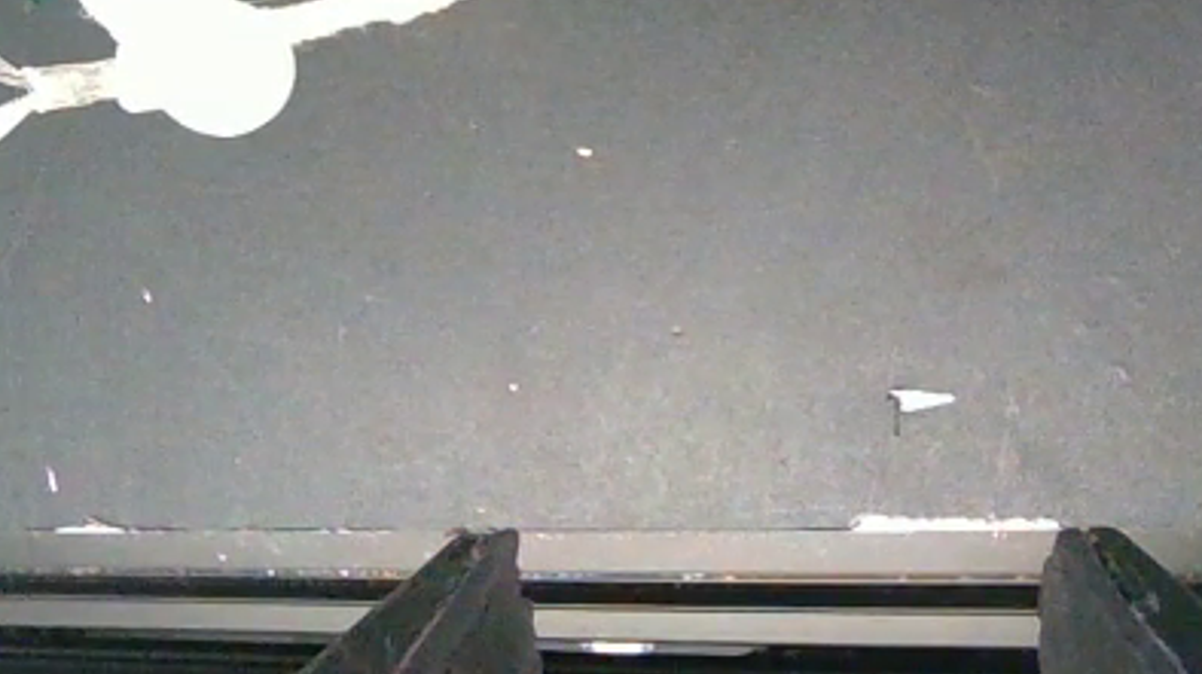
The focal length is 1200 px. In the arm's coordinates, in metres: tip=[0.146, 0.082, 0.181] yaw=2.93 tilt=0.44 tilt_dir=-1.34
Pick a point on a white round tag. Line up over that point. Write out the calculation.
White round tag: pixel (181, 38)
Where the gripper would land: (939, 280)
Gap right in the picture ~ -0.073 m
Gap up in the picture ~ 0.048 m
Picture right, in the arm's axes = (cos(yaw), sin(yaw)) = (cos(2.93), sin(2.93)) = (-0.978, 0.210)
Picture up, in the arm's axes = (-sin(yaw), cos(yaw)) = (-0.210, -0.978)
Move = gap right * picture right + gap up * picture up = -0.073 * (-0.978, 0.210) + 0.048 * (-0.210, -0.978) = (0.061, -0.062) m
New position = tip + move = (0.146, 0.082) + (0.061, -0.062) = (0.207, 0.020) m
Distance to move = sqrt(0.061**2 + (-0.062)**2) = 0.087 m
Lined up before moving (within 0.02 m)? 0.087 >= 0.02, so no
